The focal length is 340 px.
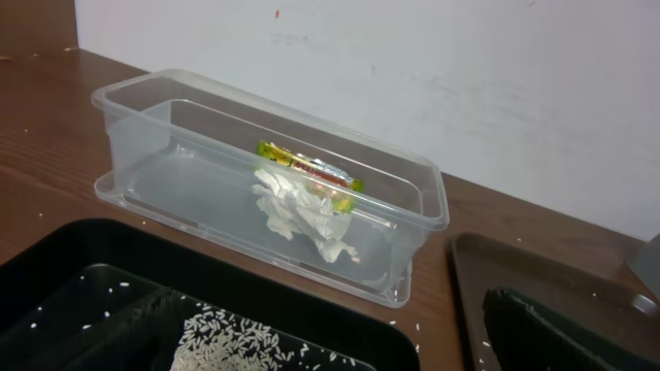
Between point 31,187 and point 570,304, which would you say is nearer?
point 31,187

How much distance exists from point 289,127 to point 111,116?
0.17m

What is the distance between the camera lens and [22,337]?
20.8 cm

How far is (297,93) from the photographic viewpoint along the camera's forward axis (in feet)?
1.93

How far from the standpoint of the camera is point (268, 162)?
26.8cm

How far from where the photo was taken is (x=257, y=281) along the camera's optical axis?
9.83 inches

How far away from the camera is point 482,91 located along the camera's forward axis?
0.55 meters

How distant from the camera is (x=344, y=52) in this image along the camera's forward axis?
1.784 ft

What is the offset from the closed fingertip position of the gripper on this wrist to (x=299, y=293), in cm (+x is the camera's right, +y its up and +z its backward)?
(-2.3, -4.5, -15.3)

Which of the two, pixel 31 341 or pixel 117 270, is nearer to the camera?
pixel 31 341

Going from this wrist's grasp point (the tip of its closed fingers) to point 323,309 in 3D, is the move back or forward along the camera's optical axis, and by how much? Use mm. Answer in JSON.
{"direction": "forward", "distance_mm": 155}

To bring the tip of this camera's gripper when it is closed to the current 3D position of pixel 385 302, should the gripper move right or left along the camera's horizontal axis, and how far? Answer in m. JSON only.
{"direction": "right", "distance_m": 0.051}

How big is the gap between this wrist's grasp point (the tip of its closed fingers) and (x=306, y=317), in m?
0.17

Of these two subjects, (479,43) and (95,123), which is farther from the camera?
(479,43)

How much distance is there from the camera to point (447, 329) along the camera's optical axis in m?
0.31

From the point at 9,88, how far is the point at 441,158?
0.66 meters

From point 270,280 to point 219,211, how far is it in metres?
0.10

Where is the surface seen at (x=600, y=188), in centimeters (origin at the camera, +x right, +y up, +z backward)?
(48.7, -0.3, -60.1)

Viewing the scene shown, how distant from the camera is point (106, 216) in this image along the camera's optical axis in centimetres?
30.9

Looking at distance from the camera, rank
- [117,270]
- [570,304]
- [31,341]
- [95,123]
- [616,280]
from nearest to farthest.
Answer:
1. [31,341]
2. [117,270]
3. [570,304]
4. [95,123]
5. [616,280]

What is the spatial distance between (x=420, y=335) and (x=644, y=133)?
546 mm

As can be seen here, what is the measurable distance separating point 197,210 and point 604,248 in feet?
2.10

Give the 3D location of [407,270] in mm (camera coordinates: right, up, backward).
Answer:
(80, -90, -357)

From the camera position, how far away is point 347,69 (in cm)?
55.7

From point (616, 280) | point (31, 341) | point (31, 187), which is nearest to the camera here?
point (31, 341)

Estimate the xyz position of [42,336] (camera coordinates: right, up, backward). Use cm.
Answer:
(-18.5, -9.6, -21.2)

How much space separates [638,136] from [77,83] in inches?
35.27
